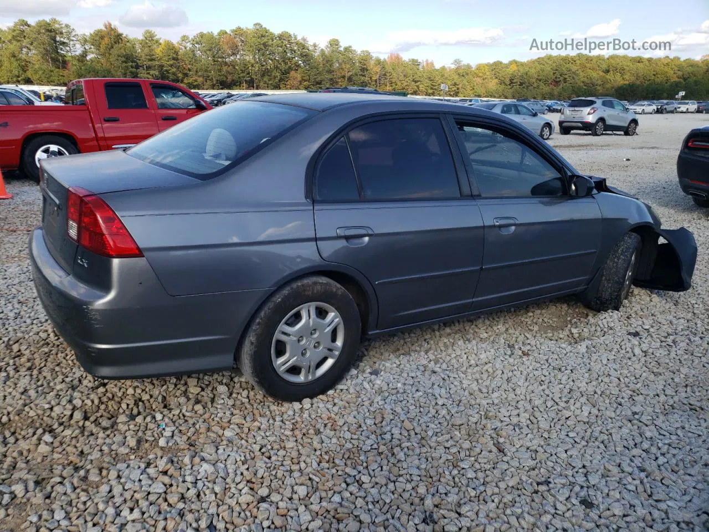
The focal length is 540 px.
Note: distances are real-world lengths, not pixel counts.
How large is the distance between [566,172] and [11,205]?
7367mm

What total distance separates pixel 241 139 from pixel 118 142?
24.1ft

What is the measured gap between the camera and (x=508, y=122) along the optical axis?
146 inches

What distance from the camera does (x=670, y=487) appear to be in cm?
249

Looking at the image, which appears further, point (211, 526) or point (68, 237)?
point (68, 237)

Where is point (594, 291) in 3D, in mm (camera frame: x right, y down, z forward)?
(1918, 202, 4340)

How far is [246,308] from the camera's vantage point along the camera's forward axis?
8.62ft

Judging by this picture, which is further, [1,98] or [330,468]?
[1,98]

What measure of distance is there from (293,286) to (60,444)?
132 centimetres

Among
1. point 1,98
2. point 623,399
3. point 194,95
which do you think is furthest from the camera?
point 1,98

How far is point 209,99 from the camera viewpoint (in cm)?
3228

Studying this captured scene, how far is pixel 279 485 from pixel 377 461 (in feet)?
1.58

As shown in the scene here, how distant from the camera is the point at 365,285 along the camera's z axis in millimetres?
3008

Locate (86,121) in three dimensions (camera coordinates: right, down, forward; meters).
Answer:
(-4.47, -2.40, 9.02)

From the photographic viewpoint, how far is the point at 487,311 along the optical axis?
12.2 feet

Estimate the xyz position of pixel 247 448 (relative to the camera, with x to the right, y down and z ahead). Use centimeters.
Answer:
(-52, 88, 261)

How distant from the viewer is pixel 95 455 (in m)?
2.49

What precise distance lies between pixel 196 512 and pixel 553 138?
2313 cm

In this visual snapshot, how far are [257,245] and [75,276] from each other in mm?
834

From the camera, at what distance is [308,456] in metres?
2.59

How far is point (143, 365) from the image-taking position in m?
2.51

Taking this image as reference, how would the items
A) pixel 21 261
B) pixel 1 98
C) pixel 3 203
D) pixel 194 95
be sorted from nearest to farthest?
pixel 21 261 → pixel 3 203 → pixel 194 95 → pixel 1 98

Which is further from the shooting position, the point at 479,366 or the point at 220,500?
the point at 479,366
